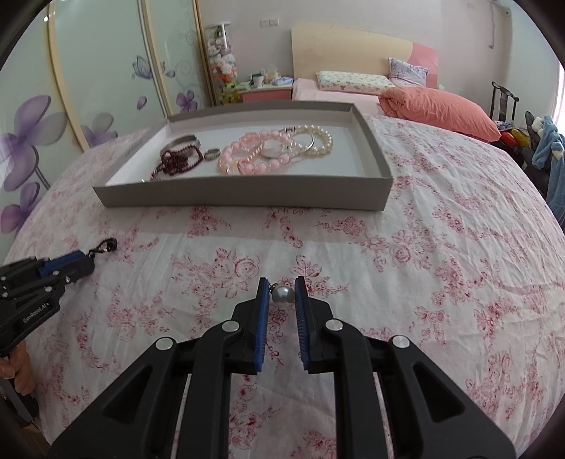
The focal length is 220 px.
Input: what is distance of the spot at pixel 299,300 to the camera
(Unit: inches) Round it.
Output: 4 in
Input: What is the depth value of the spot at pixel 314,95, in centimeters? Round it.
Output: 134 cm
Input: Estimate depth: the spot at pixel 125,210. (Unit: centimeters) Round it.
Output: 20 cm
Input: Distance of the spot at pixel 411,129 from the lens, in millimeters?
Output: 294 mm
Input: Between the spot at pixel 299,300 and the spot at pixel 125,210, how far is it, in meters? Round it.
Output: 0.23 m
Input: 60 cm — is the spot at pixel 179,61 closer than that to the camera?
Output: no
